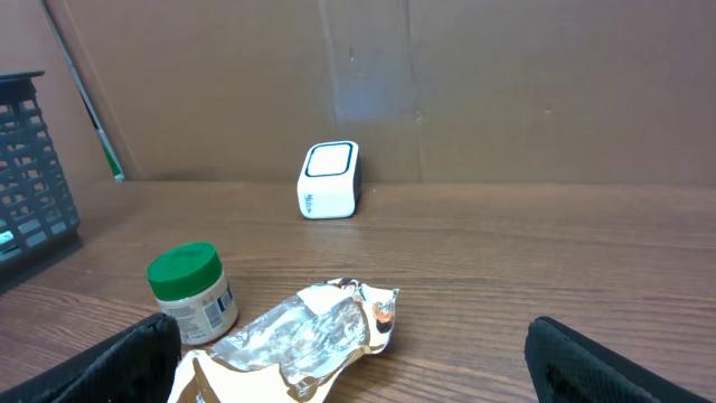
* **the point at (496, 205) depth value:** 0.53 metres
* **lens-to-point at (433, 166) distance:** 0.63 metres
* **depth to the point at (272, 87):** 0.69 metres
